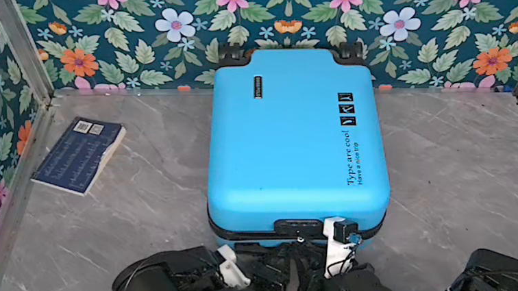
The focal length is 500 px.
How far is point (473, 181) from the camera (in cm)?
106.5
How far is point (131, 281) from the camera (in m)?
0.535
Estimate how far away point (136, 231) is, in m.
0.994
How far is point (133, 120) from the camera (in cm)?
116.7
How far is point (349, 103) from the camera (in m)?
0.905
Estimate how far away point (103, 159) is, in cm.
108.4
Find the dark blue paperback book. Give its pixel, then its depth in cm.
(72, 166), 107.5 cm
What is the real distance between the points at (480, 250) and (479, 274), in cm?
2.6
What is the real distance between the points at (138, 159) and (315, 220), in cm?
46.6
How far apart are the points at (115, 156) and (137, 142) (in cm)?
5.9
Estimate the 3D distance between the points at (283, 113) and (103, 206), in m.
0.426
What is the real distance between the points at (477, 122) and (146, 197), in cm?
76.7
